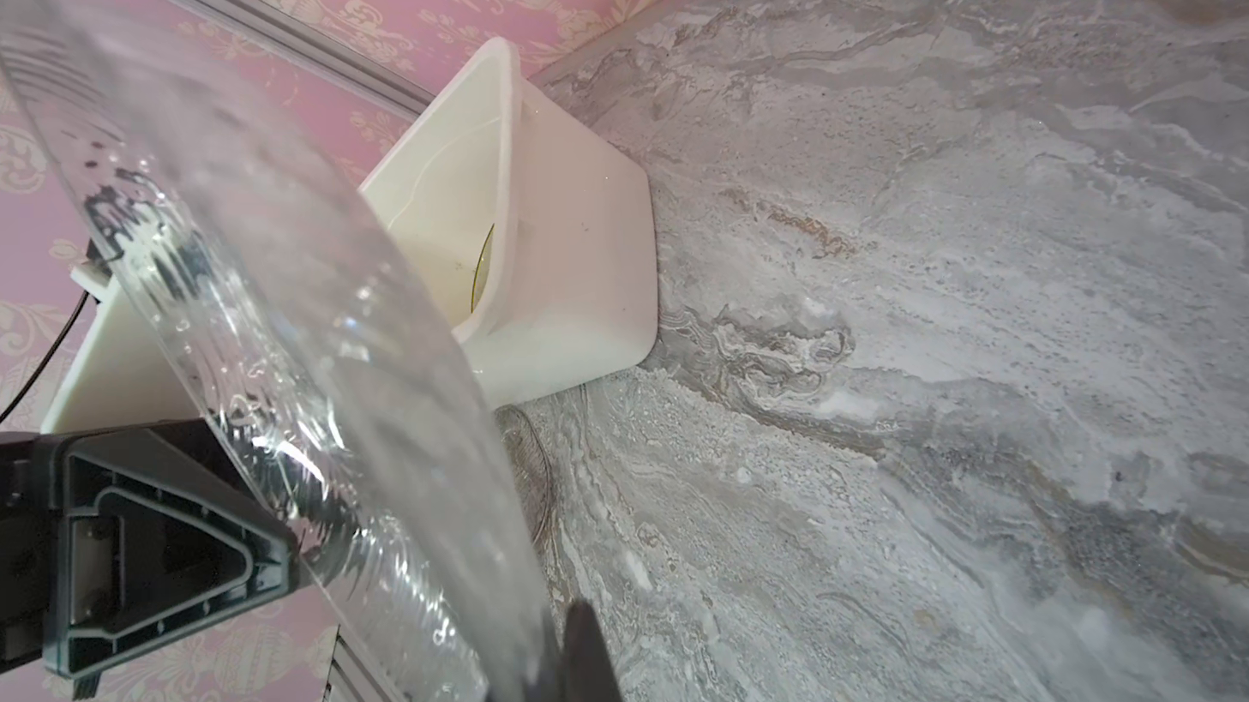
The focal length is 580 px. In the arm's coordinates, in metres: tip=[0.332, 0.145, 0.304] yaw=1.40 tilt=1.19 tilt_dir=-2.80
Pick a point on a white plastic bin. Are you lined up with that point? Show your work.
White plastic bin: at (555, 201)
Going straight down, the gripper lands at: (1036, 624)
Gap right in the image ≈ -0.169 m
Gap up in the image ≈ 0.256 m
Image right, in the arm's axes = (cos(yaw), sin(yaw)) = (cos(1.40), sin(1.40)) = (0.170, 0.985)
Image up, in the arm's axes = (-sin(yaw), cos(yaw)) = (-0.985, 0.170)
Move = gap right * image right + gap up * image up = -0.169 * (0.170, 0.985) + 0.256 * (-0.985, 0.170) = (-0.281, -0.123) m
Target = tip + move = (0.332, 0.145) + (-0.281, -0.123) = (0.051, 0.022) m
Distance to move = sqrt((-0.281)^2 + (-0.123)^2) = 0.307 m
Lined up (within 0.02 m)? 0.307 >= 0.02, so no
